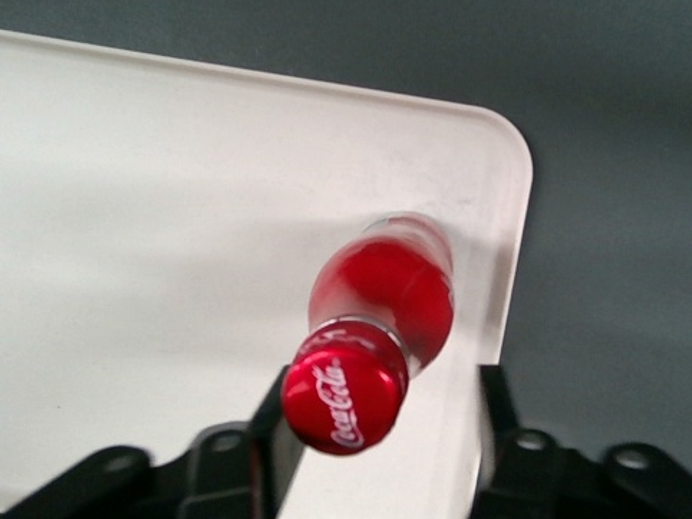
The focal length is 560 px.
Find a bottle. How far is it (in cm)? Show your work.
Pixel: (382, 304)
Opposite edges: (310, 301), (429, 361)
Size in pixels = √((429 - 310)² + (361 - 301)²) = 133 px
Real size ≈ 4.5 cm
Depth = focal length × real size / size in pixels = 560 × 4.5 / 133 = 18.9 cm
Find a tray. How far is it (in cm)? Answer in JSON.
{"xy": [152, 206], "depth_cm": 30.3}
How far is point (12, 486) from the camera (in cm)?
31.9
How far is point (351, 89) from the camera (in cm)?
29.5
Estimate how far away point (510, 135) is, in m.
0.30
